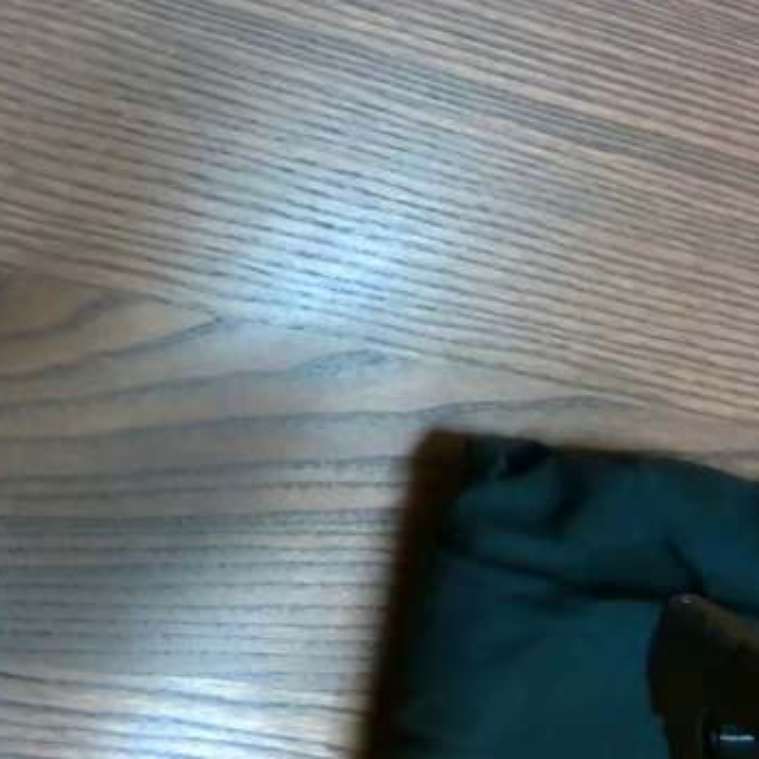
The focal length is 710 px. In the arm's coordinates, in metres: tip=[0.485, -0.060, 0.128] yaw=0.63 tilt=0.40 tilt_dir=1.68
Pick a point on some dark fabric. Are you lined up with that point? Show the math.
Dark fabric: at (584, 534)
Going straight down, the gripper lands at: (233, 430)
Gap right in the image ≈ 0.108 m
Gap up in the image ≈ -0.030 m
Image right, in the arm's axes = (cos(yaw), sin(yaw)) = (cos(0.63), sin(0.63)) = (0.808, 0.589)
Image up, in the arm's axes = (-sin(yaw), cos(yaw)) = (-0.589, 0.808)
Move = gap right × image right + gap up × image up = 0.108 × (0.808, 0.589) + (-0.030) × (-0.589, 0.808) = (0.105, 0.039) m
New position = tip + move = (0.485, -0.060) + (0.105, 0.039) = (0.590, -0.021) m
Length of the move = √(0.105² + 0.039²) = 0.112 m
Lined up (within 0.02 m)? 0.112 ≥ 0.02, so no
